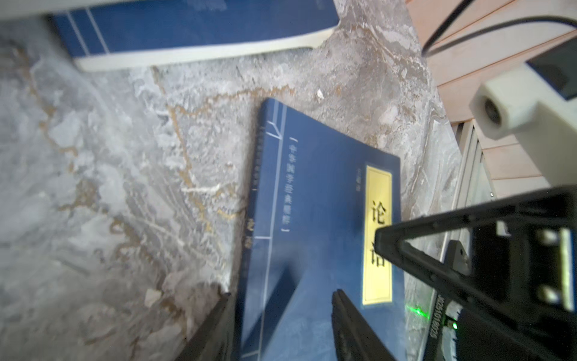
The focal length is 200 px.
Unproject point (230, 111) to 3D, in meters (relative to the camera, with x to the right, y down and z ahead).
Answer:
(-0.027, -0.034, 0.102)

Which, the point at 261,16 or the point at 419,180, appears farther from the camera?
the point at 419,180

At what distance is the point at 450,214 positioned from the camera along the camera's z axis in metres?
0.11

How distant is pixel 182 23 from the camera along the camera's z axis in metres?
0.08

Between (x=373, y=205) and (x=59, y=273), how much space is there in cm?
16.5

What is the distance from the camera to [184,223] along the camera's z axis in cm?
8.7

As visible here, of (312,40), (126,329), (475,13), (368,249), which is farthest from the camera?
(475,13)

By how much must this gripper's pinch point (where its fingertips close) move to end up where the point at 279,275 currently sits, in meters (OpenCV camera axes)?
(-0.002, -0.008, 0.006)

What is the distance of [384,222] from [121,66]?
0.17m

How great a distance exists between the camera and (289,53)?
0.13 metres

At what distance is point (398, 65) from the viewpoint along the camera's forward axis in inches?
8.18

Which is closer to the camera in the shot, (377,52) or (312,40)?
(312,40)

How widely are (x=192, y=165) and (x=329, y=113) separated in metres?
0.10

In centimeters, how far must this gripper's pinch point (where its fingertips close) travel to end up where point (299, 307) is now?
1.7

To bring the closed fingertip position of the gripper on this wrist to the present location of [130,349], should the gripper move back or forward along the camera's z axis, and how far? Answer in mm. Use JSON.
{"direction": "back", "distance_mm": 20}

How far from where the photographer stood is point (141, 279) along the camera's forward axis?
0.255ft

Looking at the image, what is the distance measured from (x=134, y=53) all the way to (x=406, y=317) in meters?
0.27

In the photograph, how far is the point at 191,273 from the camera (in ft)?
0.29

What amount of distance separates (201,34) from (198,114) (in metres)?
0.03

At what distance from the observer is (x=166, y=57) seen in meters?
0.08

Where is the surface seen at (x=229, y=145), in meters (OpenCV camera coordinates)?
(-0.027, -0.018, 0.101)

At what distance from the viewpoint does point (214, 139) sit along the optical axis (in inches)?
3.80

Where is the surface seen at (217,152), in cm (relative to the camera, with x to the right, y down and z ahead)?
(-3.2, -1.5, 9.7)

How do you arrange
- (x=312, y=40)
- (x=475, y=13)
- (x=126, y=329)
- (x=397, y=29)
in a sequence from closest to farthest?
(x=126, y=329) → (x=312, y=40) → (x=397, y=29) → (x=475, y=13)

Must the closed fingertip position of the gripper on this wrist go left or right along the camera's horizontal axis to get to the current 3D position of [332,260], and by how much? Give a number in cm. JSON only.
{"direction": "right", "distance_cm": 2.9}

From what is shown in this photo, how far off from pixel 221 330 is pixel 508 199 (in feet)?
0.45

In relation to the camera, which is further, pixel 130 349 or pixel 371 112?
pixel 371 112
